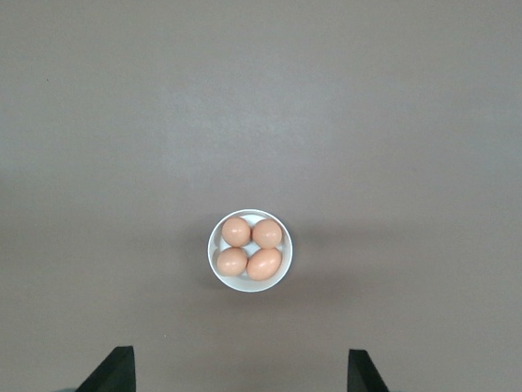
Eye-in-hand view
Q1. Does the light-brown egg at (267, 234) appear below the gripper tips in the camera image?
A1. no

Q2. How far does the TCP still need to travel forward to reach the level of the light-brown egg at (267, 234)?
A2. around 13.5 inches

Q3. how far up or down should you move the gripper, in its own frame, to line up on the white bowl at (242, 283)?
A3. down: 2.7 inches

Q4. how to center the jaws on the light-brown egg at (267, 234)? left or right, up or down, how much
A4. right: 0.5 inches and up: 0.2 inches

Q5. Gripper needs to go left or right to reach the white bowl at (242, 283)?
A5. left

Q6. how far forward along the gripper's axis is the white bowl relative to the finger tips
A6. around 14.1 inches

